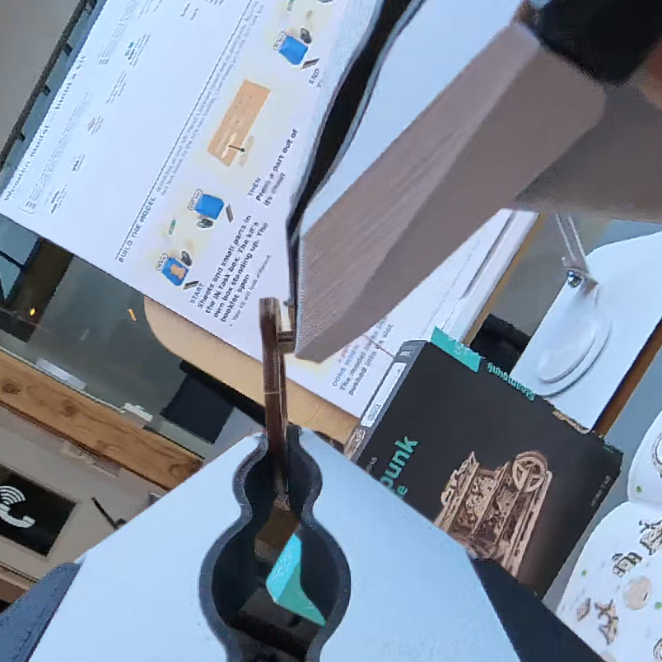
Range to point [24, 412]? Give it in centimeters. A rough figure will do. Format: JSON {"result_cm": 261}
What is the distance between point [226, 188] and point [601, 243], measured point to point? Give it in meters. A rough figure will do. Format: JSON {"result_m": 0.37}
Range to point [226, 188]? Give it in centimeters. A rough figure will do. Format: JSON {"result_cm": 53}
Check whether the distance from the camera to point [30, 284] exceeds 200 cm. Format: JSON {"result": true}
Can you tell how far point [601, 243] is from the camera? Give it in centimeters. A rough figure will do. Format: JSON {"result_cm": 69}
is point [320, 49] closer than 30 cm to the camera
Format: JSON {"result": false}
